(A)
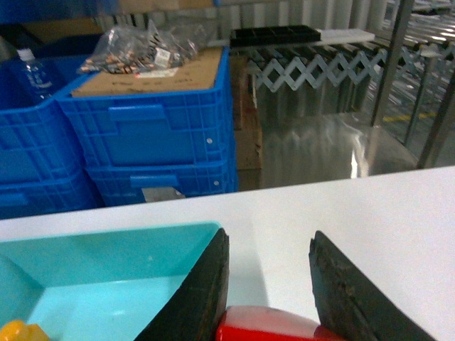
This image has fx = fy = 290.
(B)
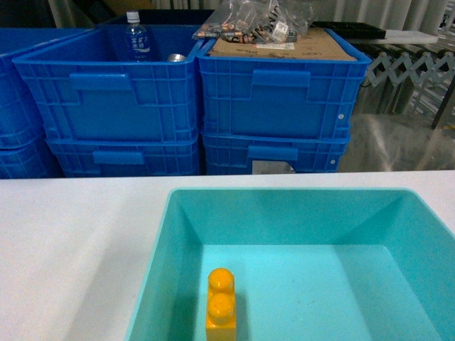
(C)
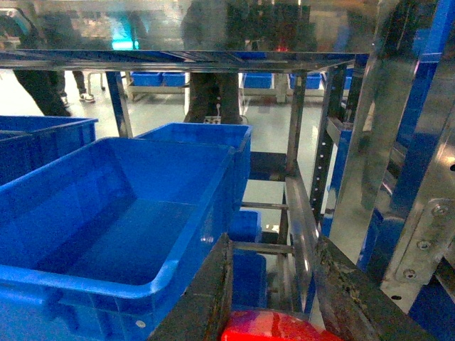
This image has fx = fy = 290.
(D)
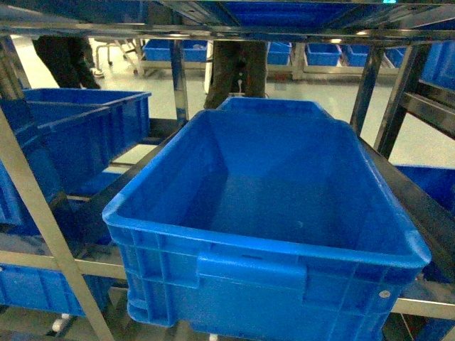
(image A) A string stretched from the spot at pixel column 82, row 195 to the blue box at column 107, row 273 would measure 11.2 inches.
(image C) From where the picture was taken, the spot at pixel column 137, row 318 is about 10.8 inches away.
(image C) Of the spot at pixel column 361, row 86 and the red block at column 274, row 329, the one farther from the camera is the spot at pixel column 361, row 86.
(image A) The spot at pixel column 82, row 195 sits 25.3 inches from the camera.
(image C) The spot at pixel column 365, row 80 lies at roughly 8.4 inches from the camera.
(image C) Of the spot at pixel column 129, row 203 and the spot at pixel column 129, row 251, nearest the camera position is the spot at pixel column 129, row 251.
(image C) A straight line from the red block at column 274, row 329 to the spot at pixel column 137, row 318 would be 9.8 inches long.
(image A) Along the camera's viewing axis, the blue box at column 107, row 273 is 16.6 inches out.
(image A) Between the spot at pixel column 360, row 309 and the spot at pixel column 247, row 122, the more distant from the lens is the spot at pixel column 247, row 122.
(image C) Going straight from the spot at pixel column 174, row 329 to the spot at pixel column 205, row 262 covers 1.0 inches.
